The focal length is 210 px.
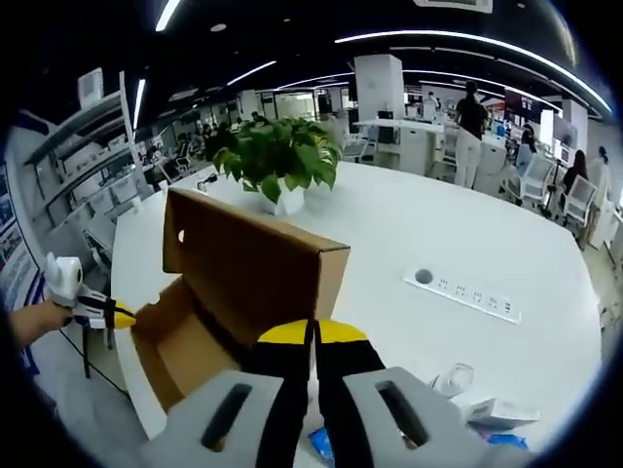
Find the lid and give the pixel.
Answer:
[253,268]

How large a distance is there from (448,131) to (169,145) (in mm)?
6617

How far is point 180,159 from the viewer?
4.290 metres

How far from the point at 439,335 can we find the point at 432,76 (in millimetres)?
6909

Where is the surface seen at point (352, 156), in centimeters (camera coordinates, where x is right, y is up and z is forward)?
(52.4, 95.9, 251.5)

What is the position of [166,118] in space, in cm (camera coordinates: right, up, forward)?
(-432.7, 332.5, 428.0)

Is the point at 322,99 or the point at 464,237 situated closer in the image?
the point at 464,237

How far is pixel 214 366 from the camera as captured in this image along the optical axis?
0.836 feet

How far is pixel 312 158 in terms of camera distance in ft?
1.621

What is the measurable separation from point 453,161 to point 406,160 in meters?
0.732

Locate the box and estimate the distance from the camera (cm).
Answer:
[185, 341], 29.0 cm

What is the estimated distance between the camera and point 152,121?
4022 millimetres

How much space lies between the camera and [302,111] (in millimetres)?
5614

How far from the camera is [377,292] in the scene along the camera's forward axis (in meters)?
0.360

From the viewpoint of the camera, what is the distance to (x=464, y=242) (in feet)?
1.395

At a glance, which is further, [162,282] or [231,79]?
[231,79]

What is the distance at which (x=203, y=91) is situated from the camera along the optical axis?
456.1 centimetres

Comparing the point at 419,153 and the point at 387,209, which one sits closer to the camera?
the point at 387,209

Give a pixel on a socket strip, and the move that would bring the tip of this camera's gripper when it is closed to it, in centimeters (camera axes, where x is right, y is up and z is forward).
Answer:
(467, 292), offset (29.7, -6.9, 18.1)

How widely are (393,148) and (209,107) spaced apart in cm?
544.2
